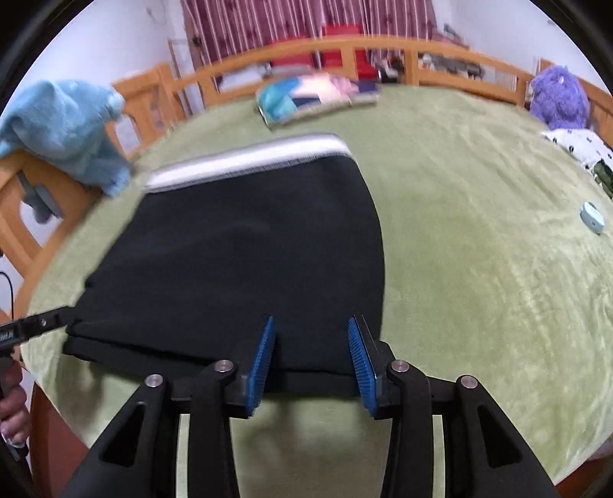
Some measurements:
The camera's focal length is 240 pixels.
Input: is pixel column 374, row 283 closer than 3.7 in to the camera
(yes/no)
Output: No
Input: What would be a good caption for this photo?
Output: A dark garment with a white band lies folded on a pale green sheet in front of a black gripper with blue tips.
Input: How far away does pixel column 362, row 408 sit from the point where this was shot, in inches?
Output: About 5.0 in
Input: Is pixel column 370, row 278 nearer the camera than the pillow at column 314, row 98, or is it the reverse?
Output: Pixel column 370, row 278
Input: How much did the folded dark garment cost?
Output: Can't tell from the photo
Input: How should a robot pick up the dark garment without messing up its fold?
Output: Grip all layers together and lift gently
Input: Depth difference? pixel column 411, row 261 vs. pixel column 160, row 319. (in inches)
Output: About 2.2 in
